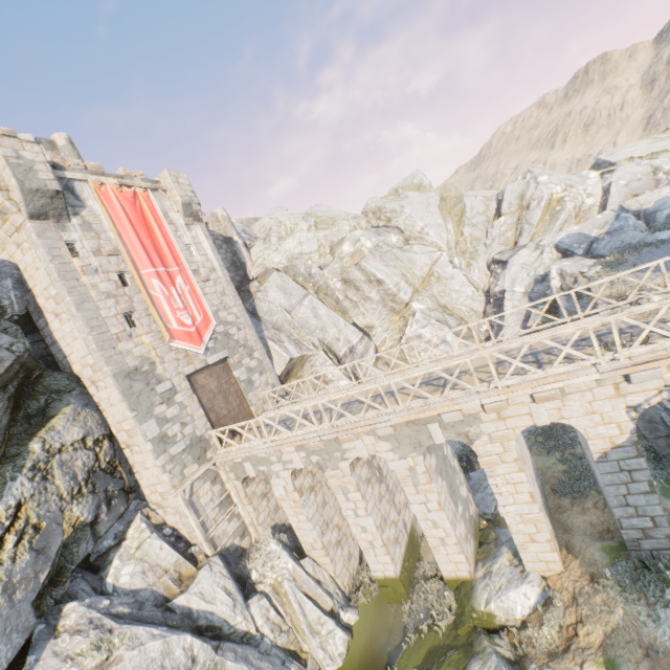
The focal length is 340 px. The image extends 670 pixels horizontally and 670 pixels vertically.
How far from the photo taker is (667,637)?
26.8 ft

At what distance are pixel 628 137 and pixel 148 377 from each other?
9808cm

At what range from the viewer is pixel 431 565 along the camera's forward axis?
48.6ft

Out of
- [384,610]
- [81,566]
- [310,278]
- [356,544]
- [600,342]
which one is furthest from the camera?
[310,278]

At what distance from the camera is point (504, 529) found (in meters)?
13.9

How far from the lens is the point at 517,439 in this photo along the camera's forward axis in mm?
12016

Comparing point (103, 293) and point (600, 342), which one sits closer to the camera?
point (600, 342)

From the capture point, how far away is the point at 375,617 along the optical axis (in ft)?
45.8

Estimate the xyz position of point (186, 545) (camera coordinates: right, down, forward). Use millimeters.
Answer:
(-6229, 8870, 14086)

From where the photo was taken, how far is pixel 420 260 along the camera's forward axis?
27781 millimetres

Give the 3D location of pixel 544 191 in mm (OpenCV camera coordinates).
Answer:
(16114, -11051, 25719)

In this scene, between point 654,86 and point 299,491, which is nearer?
point 299,491

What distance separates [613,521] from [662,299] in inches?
292

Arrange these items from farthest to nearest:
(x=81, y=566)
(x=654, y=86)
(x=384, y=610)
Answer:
(x=654, y=86) > (x=384, y=610) > (x=81, y=566)

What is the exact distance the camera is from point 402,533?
15.1 m

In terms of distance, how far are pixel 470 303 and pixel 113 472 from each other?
24948mm

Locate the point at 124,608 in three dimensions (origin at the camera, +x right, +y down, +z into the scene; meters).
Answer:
(-6.88, 8.93, 10.93)

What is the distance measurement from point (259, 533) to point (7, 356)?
12669mm

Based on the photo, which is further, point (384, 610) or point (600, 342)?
point (384, 610)

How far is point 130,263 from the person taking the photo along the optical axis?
49.6 feet

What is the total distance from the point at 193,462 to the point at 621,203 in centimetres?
3197

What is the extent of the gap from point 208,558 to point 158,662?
3.58 meters

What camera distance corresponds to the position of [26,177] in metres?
12.5
